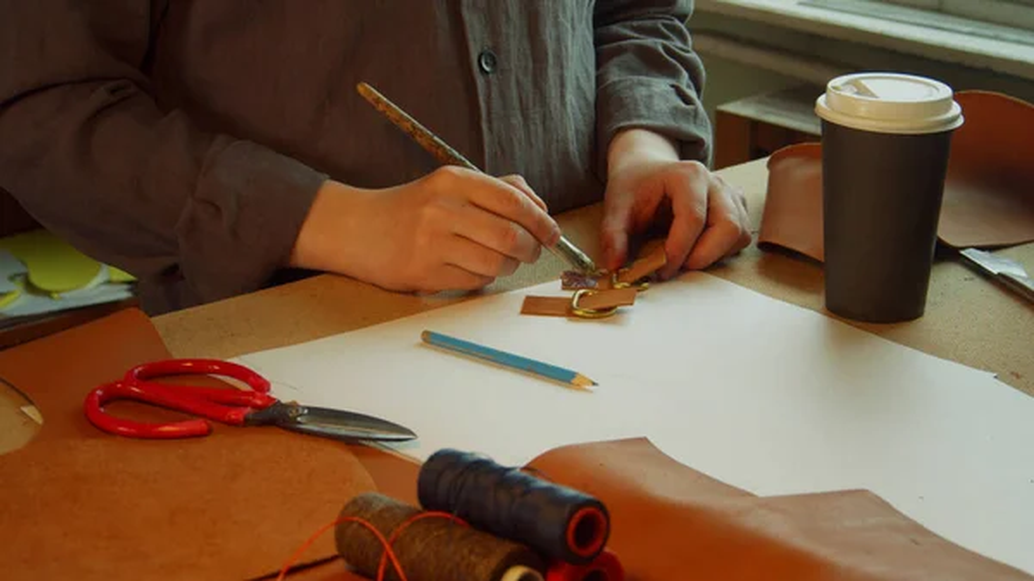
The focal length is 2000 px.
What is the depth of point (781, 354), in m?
1.265
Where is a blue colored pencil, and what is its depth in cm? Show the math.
Location: (507, 359)
Edges: (421, 335), (595, 383)
Size in pixels = √((595 − 421)² + (383 − 335)²) = 180 px
True size ≈ 11.2 cm
Distance from the camera = focal length × true size ÷ size in pixels = 2000 × 11.2 ÷ 180 = 124.4 cm
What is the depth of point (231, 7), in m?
1.384
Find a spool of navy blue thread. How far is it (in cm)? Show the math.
Location: (516, 506)
Edges: (421, 469), (607, 538)
Size in pixels = √((607 − 421)² + (538 − 469)²) = 198 px
True size ≈ 9.5 cm
Distance from the camera = focal length × true size ÷ size in pixels = 2000 × 9.5 ÷ 198 = 96.0 cm
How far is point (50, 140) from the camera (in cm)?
134.5
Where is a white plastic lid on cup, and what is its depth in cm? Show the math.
Location: (890, 104)
Edges: (819, 99), (960, 109)
Size in pixels = √((960 − 819)² + (109 − 99)²) = 141 px
True size ≈ 8.9 cm
Distance from the camera = focal length × true size ÷ size in pixels = 2000 × 8.9 ÷ 141 = 126.2 cm
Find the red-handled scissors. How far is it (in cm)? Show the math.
Location: (224, 404)
Edges: (90, 393), (414, 435)
Size in pixels = √((414 − 90)² + (435 − 393)²) = 327 px
True size ≈ 19.2 cm
Distance from the camera = focal length × true size ÷ size in pixels = 2000 × 19.2 ÷ 327 = 117.4 cm
